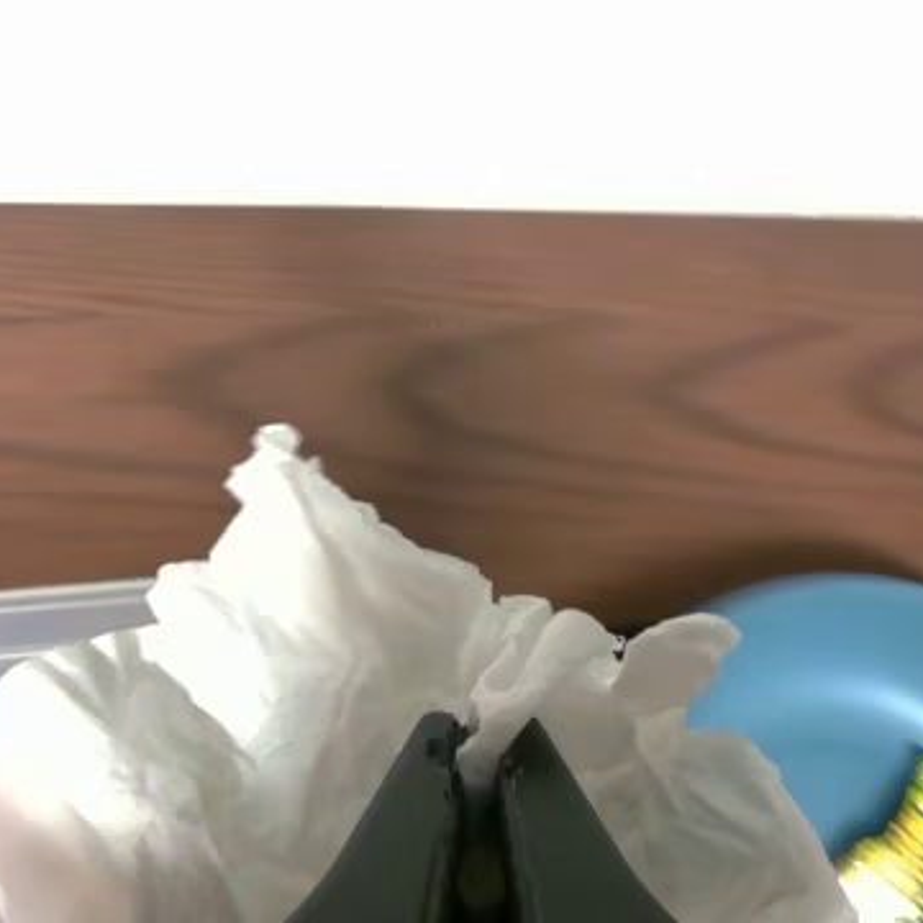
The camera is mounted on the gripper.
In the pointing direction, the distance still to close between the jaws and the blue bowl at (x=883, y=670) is 14.3 centimeters.
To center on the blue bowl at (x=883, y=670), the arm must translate right.
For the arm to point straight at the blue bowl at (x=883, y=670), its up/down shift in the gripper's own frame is 10.8 centimeters down.
